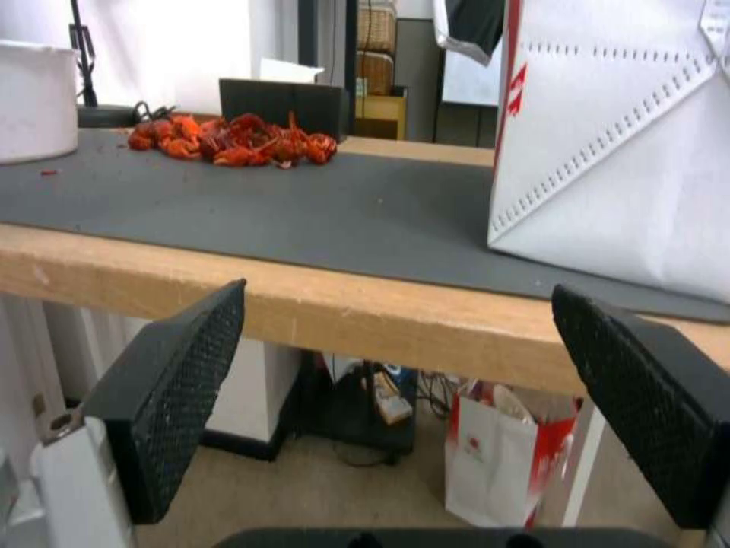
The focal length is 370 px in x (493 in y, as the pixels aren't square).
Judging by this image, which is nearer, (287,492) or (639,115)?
(639,115)

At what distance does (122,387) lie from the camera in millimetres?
74

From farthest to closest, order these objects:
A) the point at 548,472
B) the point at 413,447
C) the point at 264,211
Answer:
the point at 413,447, the point at 548,472, the point at 264,211

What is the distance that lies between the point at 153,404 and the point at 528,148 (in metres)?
0.226

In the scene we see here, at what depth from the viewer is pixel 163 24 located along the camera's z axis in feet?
2.815

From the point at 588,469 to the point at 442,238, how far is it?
0.827 m

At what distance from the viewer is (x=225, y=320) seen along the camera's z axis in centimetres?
10.3

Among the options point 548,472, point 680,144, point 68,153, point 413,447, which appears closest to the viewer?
point 680,144

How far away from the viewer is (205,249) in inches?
9.50

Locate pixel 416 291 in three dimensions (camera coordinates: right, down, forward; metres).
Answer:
(0.029, 0.006, 0.213)

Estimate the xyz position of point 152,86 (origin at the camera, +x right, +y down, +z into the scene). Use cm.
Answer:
(-52.5, -35.5, 90.1)

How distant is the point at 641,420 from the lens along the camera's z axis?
8.3cm

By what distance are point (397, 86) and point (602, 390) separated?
2.777m

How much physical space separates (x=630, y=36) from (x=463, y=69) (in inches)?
95.06

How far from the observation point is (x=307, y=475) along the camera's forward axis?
1.128 meters

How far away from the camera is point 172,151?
0.477 metres

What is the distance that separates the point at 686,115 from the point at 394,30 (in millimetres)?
2624

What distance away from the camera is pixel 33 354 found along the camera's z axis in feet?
3.416

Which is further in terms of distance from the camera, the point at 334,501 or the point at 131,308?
the point at 334,501

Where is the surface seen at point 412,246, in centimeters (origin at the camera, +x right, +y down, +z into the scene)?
(3.4, -1.7, 26.5)

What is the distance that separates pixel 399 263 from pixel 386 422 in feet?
3.387

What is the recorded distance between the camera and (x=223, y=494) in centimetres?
106.7

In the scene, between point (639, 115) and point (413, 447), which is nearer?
point (639, 115)
